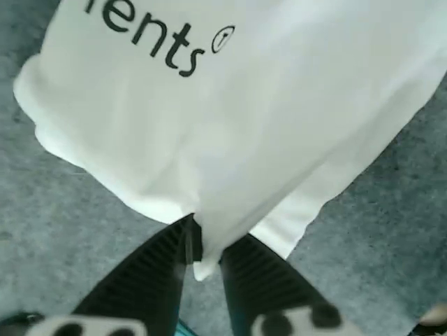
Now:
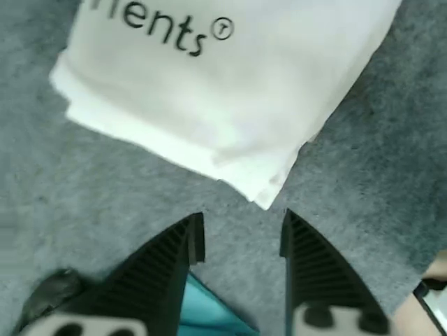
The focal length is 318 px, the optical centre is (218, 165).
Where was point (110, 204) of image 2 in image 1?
[90, 242]
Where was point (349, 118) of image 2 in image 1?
[372, 172]
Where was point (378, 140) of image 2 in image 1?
[396, 195]
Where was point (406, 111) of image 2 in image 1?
[430, 169]
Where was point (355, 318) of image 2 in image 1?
on the gripper
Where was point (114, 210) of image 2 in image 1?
[94, 249]
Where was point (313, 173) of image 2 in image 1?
[326, 223]
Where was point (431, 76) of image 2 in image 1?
out of view
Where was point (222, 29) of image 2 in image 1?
moved
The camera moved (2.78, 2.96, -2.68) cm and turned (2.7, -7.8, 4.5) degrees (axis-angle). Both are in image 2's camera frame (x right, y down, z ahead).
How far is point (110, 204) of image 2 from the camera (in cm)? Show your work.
Same point in image 1: (90, 242)
Lens distortion: small
Corrected for the turn = (90, 242) rotated by (-2.7, 7.8, -4.5) degrees = (143, 262)
Disparity in y = 262 - 204 = 58 px
Pixels from centre = 262 - 165 = 97 px
Depth = (focal length * move down - pixels from centre * move ahead) / disparity = (318 * 2.96 - 97 * (-2.68)) / 58 = (941.28 - (-259.96)) / 58 = 1201.24 / 58 = 20.7 cm
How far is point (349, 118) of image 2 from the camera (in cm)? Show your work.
Same point in image 1: (372, 172)
Lens distortion: small
Corrected for the turn = (372, 172) rotated by (-2.7, 7.8, -4.5) degrees = (431, 173)
Disparity in x = 431 - 349 = 82 px
Pixels from centre = 431 - 218 = 213 px
Depth = (focal length * move right - pixels from centre * move ahead) / disparity = (318 * 2.78 - 213 * (-2.68)) / 82 = (884.04 - (-570.84)) / 82 = 1454.88 / 82 = 17.7 cm
